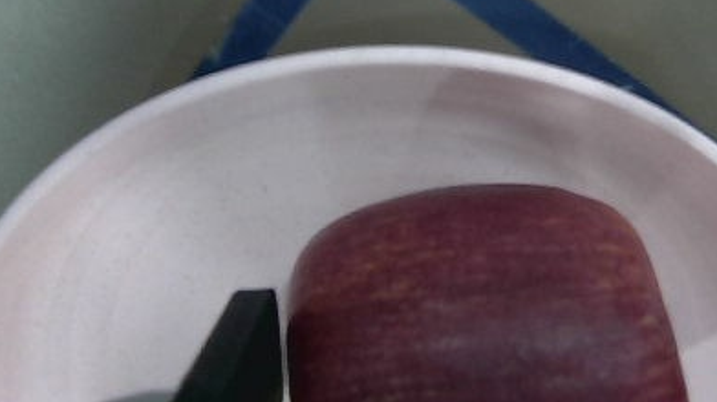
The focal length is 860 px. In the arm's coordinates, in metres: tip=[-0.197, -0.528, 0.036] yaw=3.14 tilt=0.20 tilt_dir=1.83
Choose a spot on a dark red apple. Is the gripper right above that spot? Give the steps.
Dark red apple: pixel (487, 386)
Going straight down, the gripper lands at: (533, 315)
Error right in the image ~ -0.010 m
Error up in the image ~ 0.008 m, after correcting for the viewing angle (in raw pixels, the point is below the landing spot)
Image right, in the arm's axes = (cos(yaw), sin(yaw)) = (cos(3.14), sin(3.14)) = (-1.000, 0.002)
Image up, in the arm's axes = (-sin(yaw), cos(yaw)) = (-0.002, -1.000)
Move = error right * image right + error up * image up = -0.010 * (-1.000, 0.002) + 0.008 * (-0.002, -1.000) = (0.010, -0.008) m
Goal = tip + move = (-0.197, -0.528) + (0.010, -0.008) = (-0.187, -0.536) m
Distance to move = sqrt(0.010**2 + (-0.008)**2) = 0.013 m
Lined up (within 0.02 m)? 0.013 < 0.02, so yes
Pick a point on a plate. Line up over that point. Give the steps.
Plate: pixel (191, 201)
Going straight down, the gripper lands at: (533, 315)
Error right in the image ~ -0.071 m
Error up in the image ~ 0.009 m
Image right, in the arm's axes = (cos(yaw), sin(yaw)) = (cos(3.14), sin(3.14)) = (-1.000, 0.002)
Image up, in the arm's axes = (-sin(yaw), cos(yaw)) = (-0.002, -1.000)
Move = error right * image right + error up * image up = -0.071 * (-1.000, 0.002) + 0.009 * (-0.002, -1.000) = (0.071, -0.009) m
Goal = tip + move = (-0.197, -0.528) + (0.071, -0.009) = (-0.126, -0.537) m
Distance to move = sqrt(0.071**2 + (-0.009)**2) = 0.072 m
Already lined up (within 0.02 m)? 0.072 >= 0.02, so no
